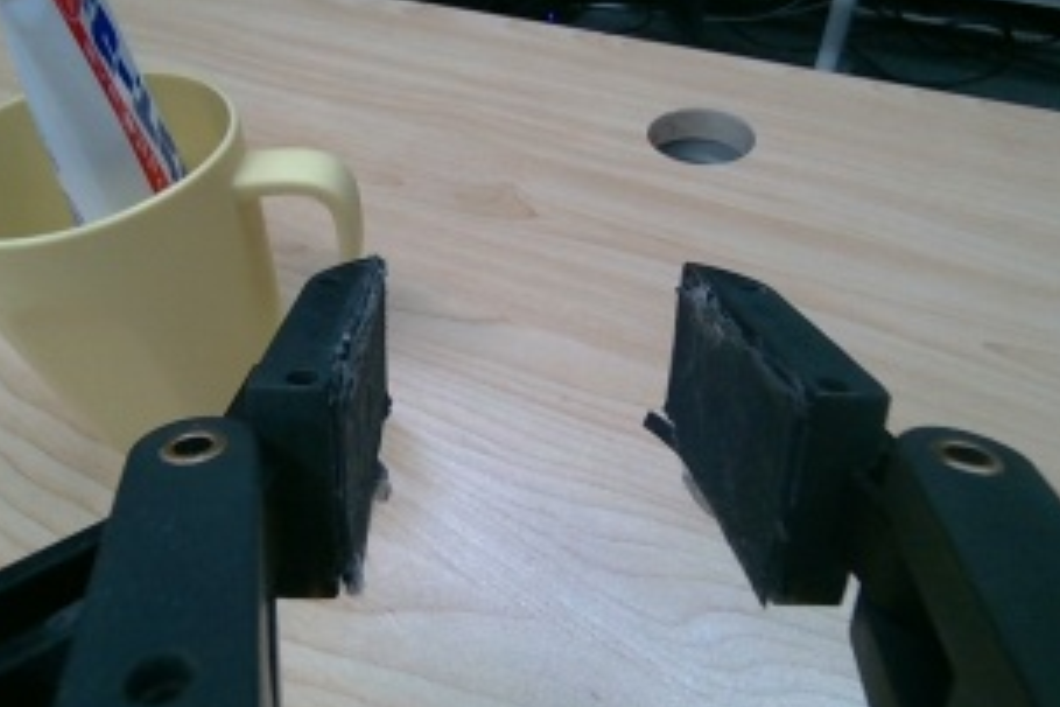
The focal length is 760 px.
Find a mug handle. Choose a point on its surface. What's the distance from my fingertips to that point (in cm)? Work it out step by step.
Where the fingertips would meet: pixel (527, 341), depth ≈ 11.2 cm
Mug handle: pixel (281, 169), depth ≈ 20.6 cm
Ahead = object depth - fingertip depth = 20.6 - 11.2 = 9.4 cm
Right of the fingertips ≈ -5.9 cm
Down from the fingertips ≈ -4.1 cm
Straight-line distance = sqrt(ahead^2 + right^2 + down^2) = sqrt(9.4^2 + (-5.9)^2 + (-4.1)^2) = 11.8 cm
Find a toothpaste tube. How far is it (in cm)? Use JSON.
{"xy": [110, 148], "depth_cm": 18.6}
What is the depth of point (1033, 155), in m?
0.331
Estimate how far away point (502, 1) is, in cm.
169.8
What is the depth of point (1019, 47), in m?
1.638
